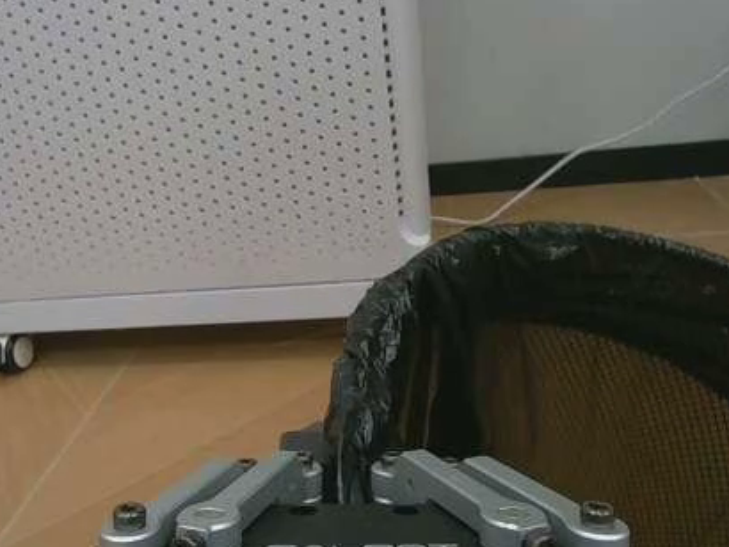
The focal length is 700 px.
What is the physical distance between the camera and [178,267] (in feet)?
2.473

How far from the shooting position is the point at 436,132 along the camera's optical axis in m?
1.217

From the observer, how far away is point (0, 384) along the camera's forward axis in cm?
81.1

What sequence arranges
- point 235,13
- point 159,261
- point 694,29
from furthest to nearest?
point 694,29 → point 159,261 → point 235,13

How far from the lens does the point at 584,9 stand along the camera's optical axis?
111.6 cm

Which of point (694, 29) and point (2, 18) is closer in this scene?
point (2, 18)

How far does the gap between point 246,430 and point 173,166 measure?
0.920 feet

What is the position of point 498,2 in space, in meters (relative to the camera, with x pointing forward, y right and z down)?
(1.122, 0.208, -0.425)

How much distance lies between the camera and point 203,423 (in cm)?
71.5

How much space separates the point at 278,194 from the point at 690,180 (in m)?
0.795

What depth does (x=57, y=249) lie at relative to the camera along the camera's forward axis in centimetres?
75.5

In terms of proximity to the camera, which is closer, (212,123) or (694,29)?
(212,123)

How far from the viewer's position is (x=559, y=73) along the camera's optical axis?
116.1 cm

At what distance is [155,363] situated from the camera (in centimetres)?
82.5

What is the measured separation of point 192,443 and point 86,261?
0.790 ft

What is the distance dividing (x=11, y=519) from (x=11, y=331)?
0.271 m

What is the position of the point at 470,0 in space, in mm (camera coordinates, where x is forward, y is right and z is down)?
(1124, 165, -430)

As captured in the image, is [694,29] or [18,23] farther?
[694,29]

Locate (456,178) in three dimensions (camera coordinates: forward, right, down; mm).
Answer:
(1239, 157, -164)

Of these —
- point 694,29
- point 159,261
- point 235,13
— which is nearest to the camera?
point 235,13

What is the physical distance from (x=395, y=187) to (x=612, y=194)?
1.992 feet

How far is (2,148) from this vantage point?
0.708 metres

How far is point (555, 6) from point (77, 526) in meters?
0.993
